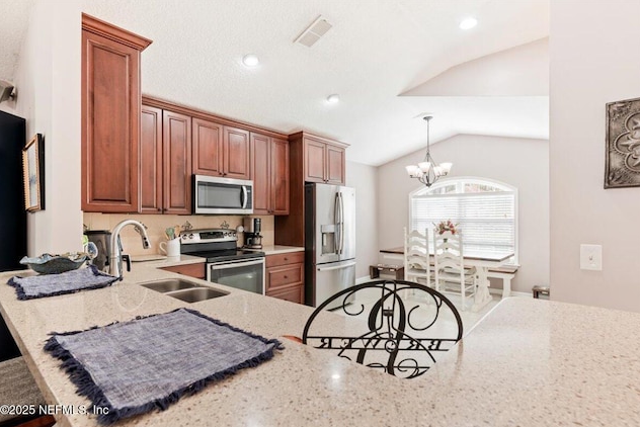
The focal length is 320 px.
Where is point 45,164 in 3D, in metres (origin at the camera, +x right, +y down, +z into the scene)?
(-1.57, -0.28, 1.80)

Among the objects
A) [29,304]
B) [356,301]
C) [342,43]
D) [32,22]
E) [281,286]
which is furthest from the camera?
[356,301]

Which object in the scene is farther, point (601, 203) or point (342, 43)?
point (342, 43)

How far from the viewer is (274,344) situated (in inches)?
27.2

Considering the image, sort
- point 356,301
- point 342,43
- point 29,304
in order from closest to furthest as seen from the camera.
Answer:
point 29,304 < point 342,43 < point 356,301

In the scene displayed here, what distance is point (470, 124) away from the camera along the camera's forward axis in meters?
4.67

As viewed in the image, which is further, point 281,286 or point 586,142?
point 281,286

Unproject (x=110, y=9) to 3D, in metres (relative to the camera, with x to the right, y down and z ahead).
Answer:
(-1.35, -1.31, 2.03)

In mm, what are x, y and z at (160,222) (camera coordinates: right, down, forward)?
(-1665, 90, 3299)

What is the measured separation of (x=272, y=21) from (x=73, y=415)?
8.68ft

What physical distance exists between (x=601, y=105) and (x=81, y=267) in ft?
8.72

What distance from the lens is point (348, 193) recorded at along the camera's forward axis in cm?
447

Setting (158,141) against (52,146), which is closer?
(52,146)

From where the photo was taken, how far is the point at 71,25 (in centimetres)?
177

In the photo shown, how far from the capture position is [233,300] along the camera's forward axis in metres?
1.28

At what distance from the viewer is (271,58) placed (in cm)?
279

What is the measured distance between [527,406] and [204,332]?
677mm

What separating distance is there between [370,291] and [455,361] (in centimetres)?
487

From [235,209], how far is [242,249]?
51 cm

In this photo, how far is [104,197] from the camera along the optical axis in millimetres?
1949

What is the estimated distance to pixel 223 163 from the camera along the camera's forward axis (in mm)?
3491

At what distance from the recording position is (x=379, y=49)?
292cm

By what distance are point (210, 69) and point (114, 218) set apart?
164cm
